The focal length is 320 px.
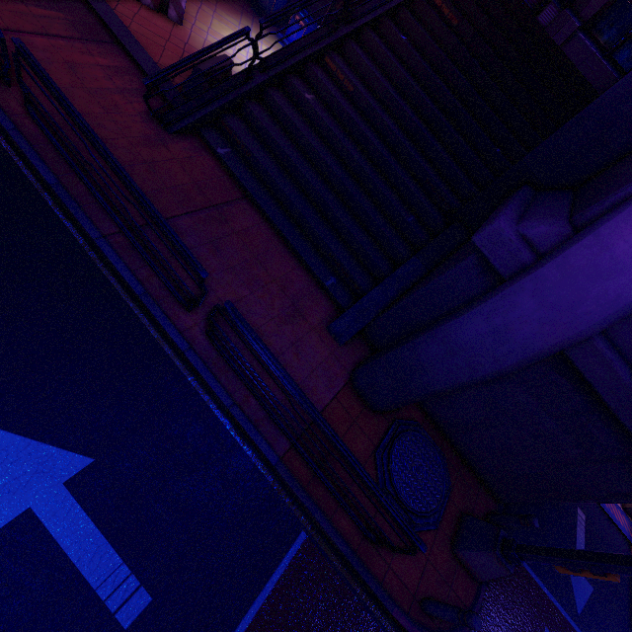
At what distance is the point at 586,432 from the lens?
5.75 metres

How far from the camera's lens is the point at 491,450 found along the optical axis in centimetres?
721

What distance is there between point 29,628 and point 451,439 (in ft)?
25.6

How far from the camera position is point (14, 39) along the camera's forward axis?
4.96 meters

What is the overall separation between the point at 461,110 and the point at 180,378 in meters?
10.1

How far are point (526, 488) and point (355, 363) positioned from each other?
185 inches

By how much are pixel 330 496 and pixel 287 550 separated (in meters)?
1.06

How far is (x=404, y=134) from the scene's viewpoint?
8883 millimetres

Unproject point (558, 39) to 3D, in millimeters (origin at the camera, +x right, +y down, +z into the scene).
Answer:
(9632, -11005, 12555)

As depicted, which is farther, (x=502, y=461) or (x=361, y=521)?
(x=502, y=461)

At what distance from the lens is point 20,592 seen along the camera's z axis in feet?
11.6

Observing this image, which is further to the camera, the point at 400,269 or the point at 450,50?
the point at 450,50

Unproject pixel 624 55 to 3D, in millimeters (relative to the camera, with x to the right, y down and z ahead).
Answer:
(12024, -10139, 12312)

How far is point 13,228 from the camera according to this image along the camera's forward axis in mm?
5086

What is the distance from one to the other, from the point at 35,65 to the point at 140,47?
4382 mm

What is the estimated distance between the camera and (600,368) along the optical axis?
193 inches

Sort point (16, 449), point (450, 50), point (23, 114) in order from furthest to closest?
point (450, 50) → point (23, 114) → point (16, 449)

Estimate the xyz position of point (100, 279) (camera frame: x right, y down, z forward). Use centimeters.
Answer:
(-371, -62, 543)

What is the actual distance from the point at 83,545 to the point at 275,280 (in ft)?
17.3

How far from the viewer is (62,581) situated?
374 centimetres

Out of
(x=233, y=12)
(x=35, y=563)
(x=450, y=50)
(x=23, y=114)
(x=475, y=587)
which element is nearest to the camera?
(x=35, y=563)

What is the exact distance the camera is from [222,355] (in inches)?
225
